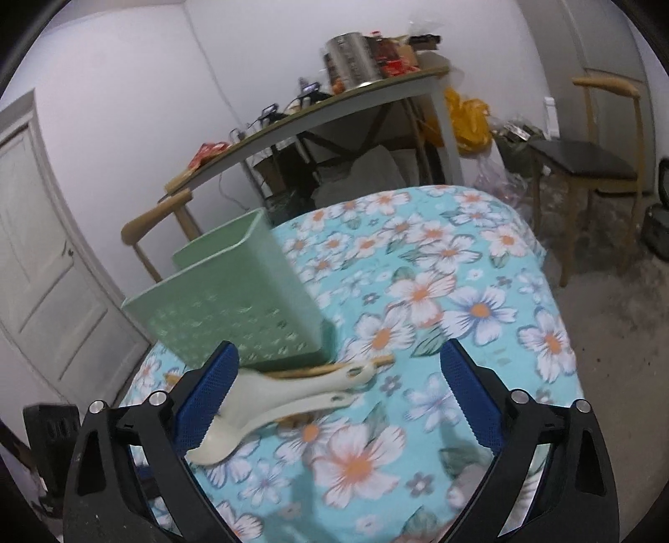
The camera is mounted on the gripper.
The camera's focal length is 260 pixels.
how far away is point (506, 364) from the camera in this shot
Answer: It's about 15.3 cm away.
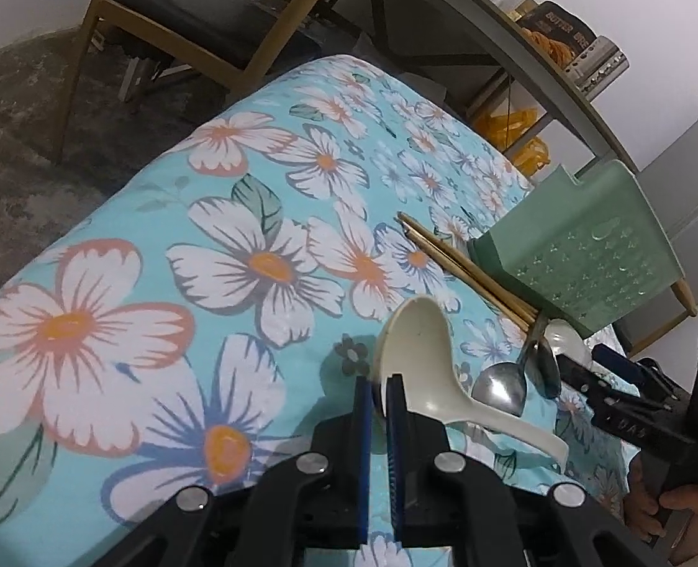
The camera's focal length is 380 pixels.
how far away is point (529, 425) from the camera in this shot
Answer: It's about 16.2 cm away.
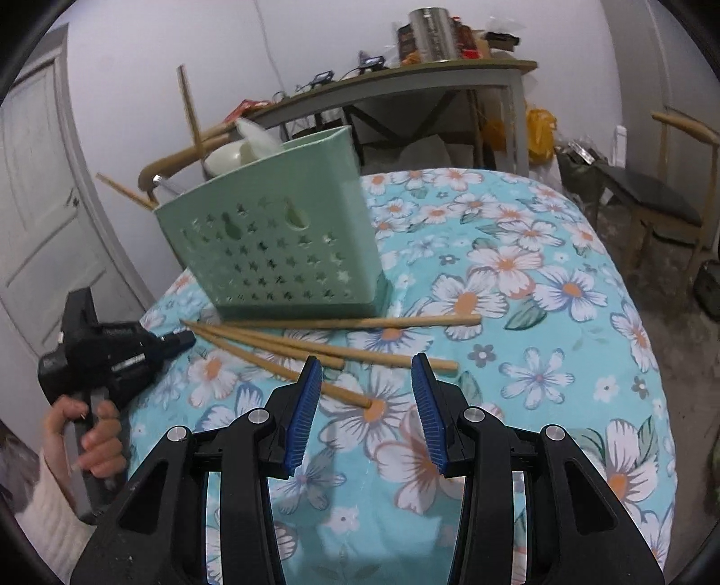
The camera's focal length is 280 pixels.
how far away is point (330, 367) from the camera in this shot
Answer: It's about 18.6 cm away.
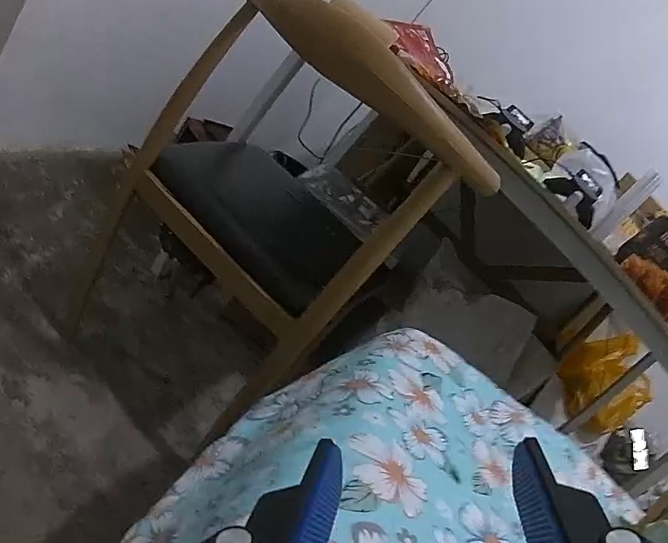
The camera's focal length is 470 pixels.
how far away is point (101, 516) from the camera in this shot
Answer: It's about 58.4 cm away.
